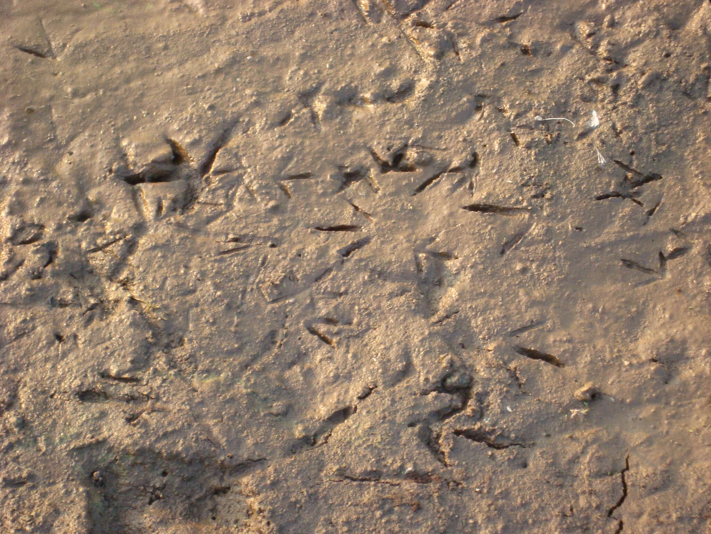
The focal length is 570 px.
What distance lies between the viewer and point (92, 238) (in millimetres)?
2510

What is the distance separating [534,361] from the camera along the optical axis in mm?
2314

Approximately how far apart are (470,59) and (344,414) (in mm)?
1707

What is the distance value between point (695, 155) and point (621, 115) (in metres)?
0.36

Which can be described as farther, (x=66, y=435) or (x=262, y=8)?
(x=262, y=8)

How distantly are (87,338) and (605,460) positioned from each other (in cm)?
215

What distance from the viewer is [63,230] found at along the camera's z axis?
252 cm

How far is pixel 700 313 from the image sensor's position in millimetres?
2346

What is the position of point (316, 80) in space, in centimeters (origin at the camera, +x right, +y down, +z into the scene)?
(-18, -87, 268)

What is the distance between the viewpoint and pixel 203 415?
2299mm

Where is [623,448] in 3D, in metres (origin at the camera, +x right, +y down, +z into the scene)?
(1.04, 0.70, 2.22)

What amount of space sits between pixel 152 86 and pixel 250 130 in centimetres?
54

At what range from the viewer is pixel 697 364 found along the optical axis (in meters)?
2.29

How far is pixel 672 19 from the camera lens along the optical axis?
2672 mm

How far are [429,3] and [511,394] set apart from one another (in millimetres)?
1865

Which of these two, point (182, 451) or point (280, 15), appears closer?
point (182, 451)

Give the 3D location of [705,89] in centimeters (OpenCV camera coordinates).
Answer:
(159, -80, 260)

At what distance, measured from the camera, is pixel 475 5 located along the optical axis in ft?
9.04

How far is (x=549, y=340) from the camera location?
234cm

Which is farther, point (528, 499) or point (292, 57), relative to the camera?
point (292, 57)

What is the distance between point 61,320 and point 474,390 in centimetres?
175
